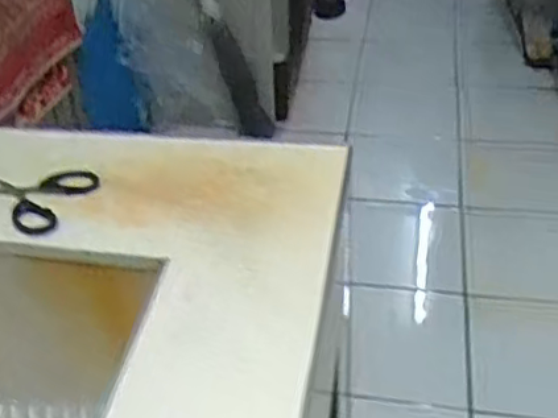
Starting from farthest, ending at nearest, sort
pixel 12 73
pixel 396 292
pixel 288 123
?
pixel 288 123, pixel 396 292, pixel 12 73

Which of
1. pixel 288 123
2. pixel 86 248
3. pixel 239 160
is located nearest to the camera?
pixel 86 248

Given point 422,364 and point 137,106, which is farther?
point 137,106

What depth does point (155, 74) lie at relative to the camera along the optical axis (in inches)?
93.13

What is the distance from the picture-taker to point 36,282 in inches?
26.50

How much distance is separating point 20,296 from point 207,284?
18.1 cm

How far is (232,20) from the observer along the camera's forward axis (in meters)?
2.402

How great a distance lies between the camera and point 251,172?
0.733m

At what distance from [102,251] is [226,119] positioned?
1.914 meters

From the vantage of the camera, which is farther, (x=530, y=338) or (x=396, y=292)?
(x=396, y=292)

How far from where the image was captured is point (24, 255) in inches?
25.92

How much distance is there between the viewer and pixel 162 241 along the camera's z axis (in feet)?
2.136

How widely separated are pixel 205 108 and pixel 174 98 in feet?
0.329

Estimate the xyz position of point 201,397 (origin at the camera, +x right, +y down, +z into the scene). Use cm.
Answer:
(-6.1, 14.7, 62.4)

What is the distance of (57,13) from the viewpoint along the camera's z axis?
5.987 feet

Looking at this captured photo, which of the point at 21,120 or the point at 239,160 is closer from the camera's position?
the point at 239,160

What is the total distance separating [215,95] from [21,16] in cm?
85.1

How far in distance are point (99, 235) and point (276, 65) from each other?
6.453 feet

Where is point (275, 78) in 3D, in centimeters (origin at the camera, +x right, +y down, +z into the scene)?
(-1.3, -43.0, 260.8)

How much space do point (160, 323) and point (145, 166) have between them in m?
0.180

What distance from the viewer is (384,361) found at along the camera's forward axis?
6.626 feet

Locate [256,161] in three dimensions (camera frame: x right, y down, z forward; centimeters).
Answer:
(-2.1, -4.5, 74.4)

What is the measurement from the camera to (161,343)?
24.25 inches
